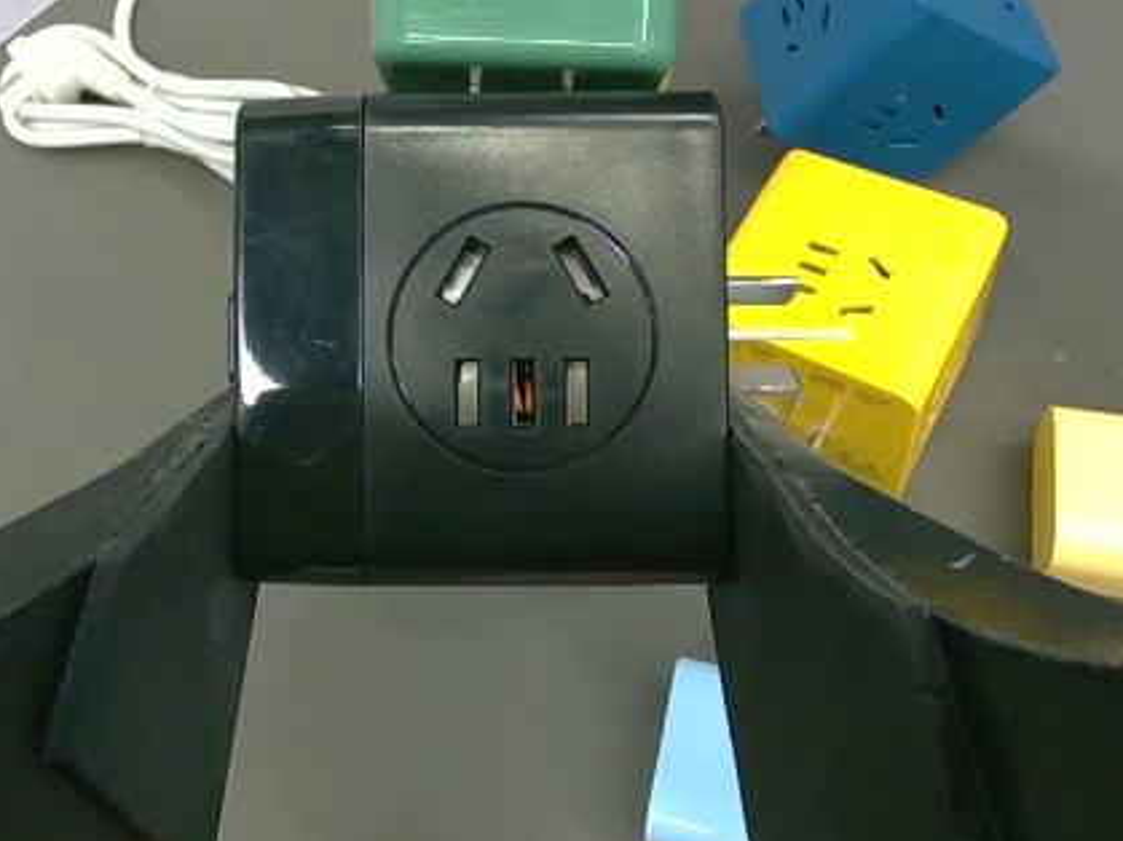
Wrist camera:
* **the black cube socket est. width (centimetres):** 5.7
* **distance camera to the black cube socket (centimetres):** 12.1
